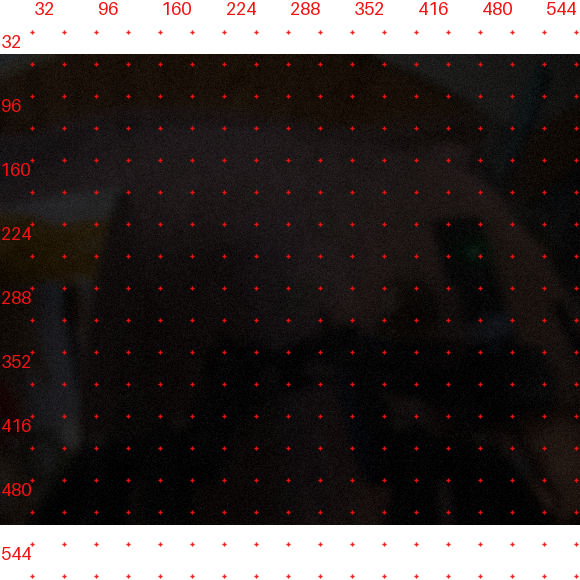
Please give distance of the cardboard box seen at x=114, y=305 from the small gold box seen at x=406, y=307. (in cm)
25.7
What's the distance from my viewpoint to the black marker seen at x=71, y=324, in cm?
20.9
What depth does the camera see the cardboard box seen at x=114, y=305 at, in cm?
14.7
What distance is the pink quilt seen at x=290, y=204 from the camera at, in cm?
39.5
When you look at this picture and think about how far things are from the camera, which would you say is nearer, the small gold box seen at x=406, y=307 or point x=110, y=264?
point x=110, y=264
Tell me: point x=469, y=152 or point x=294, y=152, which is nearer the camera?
point x=294, y=152
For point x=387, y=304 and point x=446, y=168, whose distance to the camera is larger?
point x=446, y=168
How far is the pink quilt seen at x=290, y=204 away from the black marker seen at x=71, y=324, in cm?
31.7
